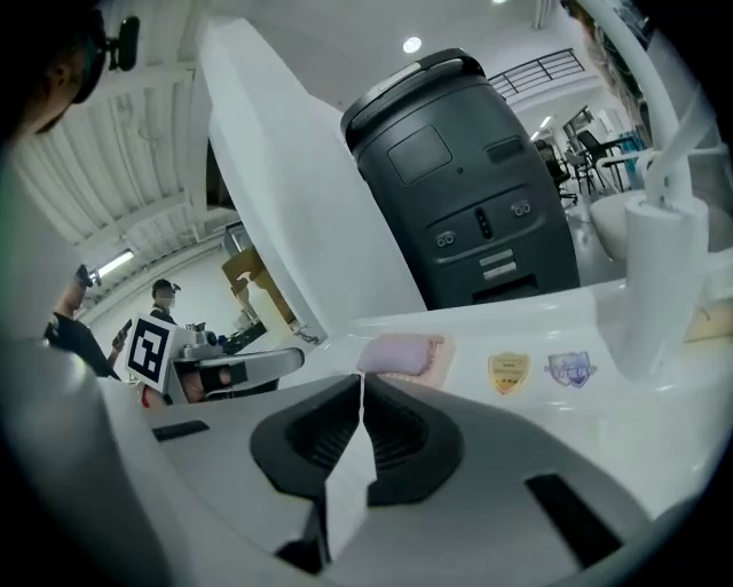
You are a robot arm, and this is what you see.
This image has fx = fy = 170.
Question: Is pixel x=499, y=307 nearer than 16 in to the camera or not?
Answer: yes

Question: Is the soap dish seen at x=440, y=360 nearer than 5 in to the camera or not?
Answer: no

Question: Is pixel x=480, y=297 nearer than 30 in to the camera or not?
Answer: yes

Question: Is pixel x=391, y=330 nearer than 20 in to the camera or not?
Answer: yes

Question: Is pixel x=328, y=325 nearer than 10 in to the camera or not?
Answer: no

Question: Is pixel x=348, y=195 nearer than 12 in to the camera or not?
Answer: no

